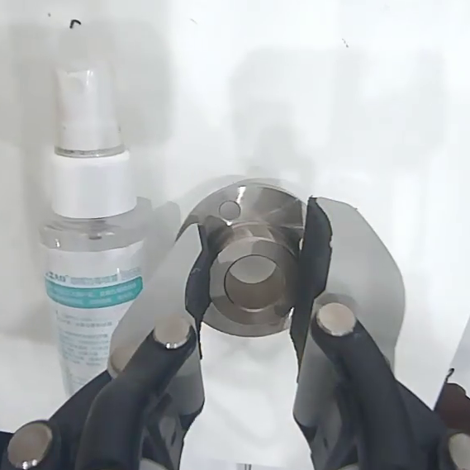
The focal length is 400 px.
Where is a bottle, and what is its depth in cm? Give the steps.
Location: (95, 232)
Edge pixels: (52, 209), (151, 219)
Apparent size = √((151 - 52)² + (219 - 209)²) = 100 px
Physical size ≈ 3.4 cm
Distance = focal length × physical size / apparent size = 400 × 3.4 / 100 = 13.6 cm
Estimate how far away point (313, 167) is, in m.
0.144
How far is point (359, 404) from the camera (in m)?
0.072
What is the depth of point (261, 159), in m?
0.144
